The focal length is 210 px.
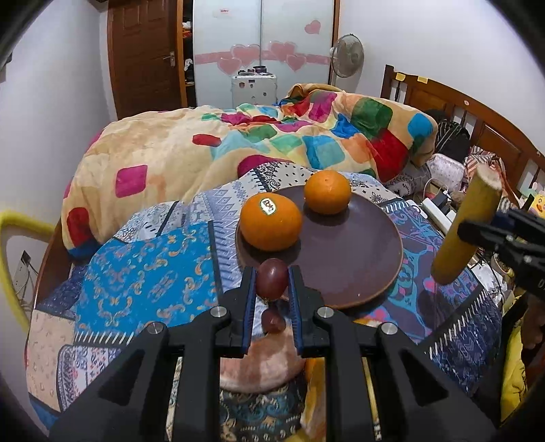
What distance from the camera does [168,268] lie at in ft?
0.695

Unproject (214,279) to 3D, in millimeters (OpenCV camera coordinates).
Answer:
(-61, 63, 205)

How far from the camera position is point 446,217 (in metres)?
0.502

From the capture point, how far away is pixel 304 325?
0.238ft

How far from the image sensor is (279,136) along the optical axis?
0.567 metres

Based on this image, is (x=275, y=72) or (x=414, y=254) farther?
(x=275, y=72)

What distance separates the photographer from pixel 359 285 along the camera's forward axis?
187 millimetres

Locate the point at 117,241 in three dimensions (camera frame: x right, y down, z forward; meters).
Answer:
(-0.283, 0.041, 0.302)

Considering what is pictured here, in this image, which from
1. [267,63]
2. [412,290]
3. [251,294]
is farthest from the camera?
[267,63]

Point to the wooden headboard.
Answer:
(477, 112)

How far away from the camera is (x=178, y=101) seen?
1950mm

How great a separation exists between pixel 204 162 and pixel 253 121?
0.436 m

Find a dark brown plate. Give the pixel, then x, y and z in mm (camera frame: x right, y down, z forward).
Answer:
(358,252), at (98, 38, 226)

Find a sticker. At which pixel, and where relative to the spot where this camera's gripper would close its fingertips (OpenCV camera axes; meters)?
(268, 206), offset (-0.004, -0.047, 0.065)

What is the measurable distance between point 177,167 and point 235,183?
15.2cm

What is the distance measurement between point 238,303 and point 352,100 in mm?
796

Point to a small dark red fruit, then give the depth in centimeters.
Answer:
(271,282), 10.8 centimeters

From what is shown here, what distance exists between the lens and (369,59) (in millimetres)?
1270

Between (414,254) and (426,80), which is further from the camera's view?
(426,80)

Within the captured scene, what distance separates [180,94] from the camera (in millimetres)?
1486

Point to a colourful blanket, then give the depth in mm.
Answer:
(273, 143), 544 mm

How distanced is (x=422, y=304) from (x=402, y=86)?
1.606 metres
